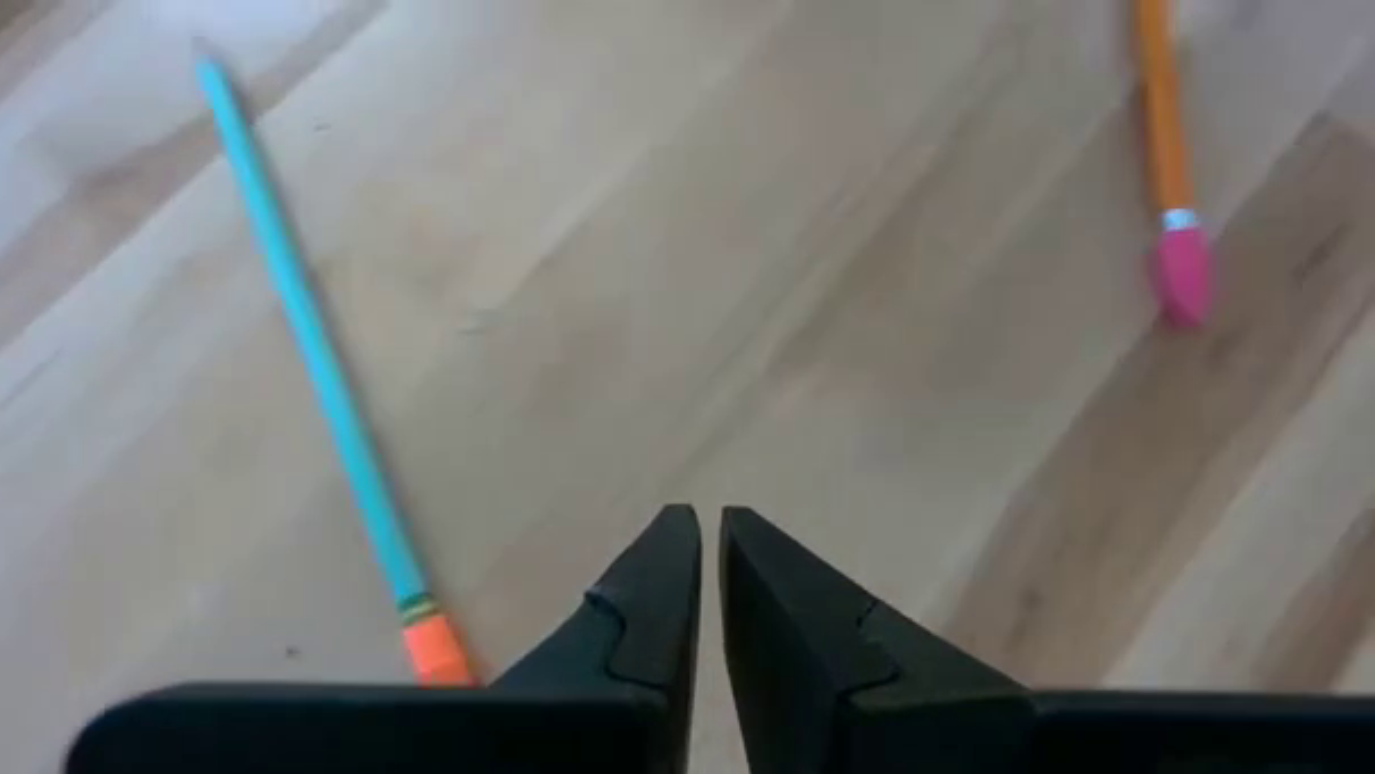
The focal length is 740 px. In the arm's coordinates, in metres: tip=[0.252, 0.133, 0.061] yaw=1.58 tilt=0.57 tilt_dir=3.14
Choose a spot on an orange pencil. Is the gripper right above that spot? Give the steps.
Orange pencil: pixel (1160, 103)
Spot straight below the gripper: (694, 558)
Error right in the image ≈ 0.136 m
Error up in the image ≈ 0.128 m
Image right, in the arm's axes = (cos(yaw), sin(yaw)) = (cos(1.58), sin(1.58)) = (-0.009, 1.000)
Image up, in the arm's axes = (-sin(yaw), cos(yaw)) = (-1.000, -0.009)
Move = error right × image right + error up × image up = 0.136 × (-0.009, 1.000) + 0.128 × (-1.000, -0.009) = (-0.129, 0.135) m
Goal = tip + move = (0.252, 0.133) + (-0.129, 0.135) = (0.123, 0.268) m
Distance to move = √((-0.129)² + 0.135²) = 0.187 m
Lined up (within 0.02 m)? 0.187 ≥ 0.02, so no
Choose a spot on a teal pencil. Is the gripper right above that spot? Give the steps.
Teal pencil: pixel (311, 341)
Spot straight below the gripper: (694, 558)
Error right in the image ≈ -0.096 m
Error up in the image ≈ 0.053 m
Image right, in the arm's axes = (cos(yaw), sin(yaw)) = (cos(1.58), sin(1.58)) = (-0.009, 1.000)
Image up, in the arm's axes = (-sin(yaw), cos(yaw)) = (-1.000, -0.009)
Move = error right × image right + error up × image up = -0.096 × (-0.009, 1.000) + 0.053 × (-1.000, -0.009) = (-0.052, -0.096) m
Goal = tip + move = (0.252, 0.133) + (-0.052, -0.096) = (0.200, 0.037) m
Distance to move = √((-0.052)² + (-0.096)²) = 0.109 m
Lined up (within 0.02 m)? 0.109 ≥ 0.02, so no
